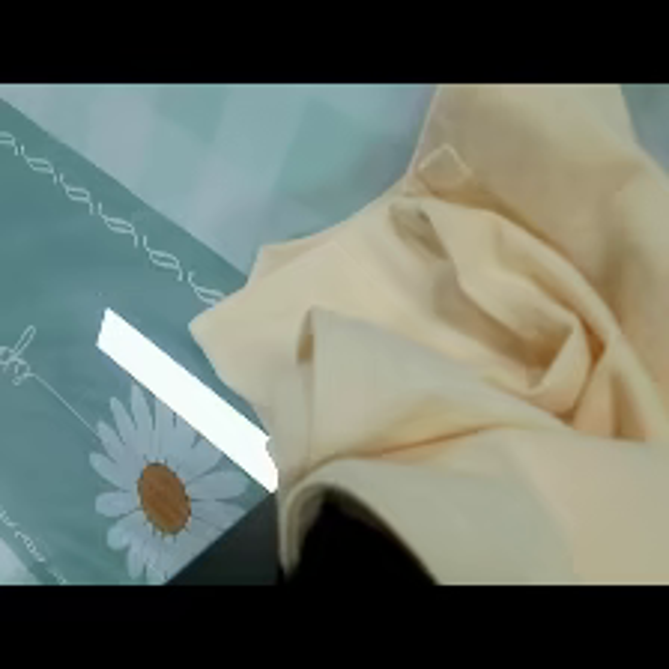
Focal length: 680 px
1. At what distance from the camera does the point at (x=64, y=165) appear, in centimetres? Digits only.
38
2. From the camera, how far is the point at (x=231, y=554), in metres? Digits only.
0.15
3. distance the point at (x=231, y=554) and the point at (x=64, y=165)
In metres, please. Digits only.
0.30
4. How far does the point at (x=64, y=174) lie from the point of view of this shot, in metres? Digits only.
0.38
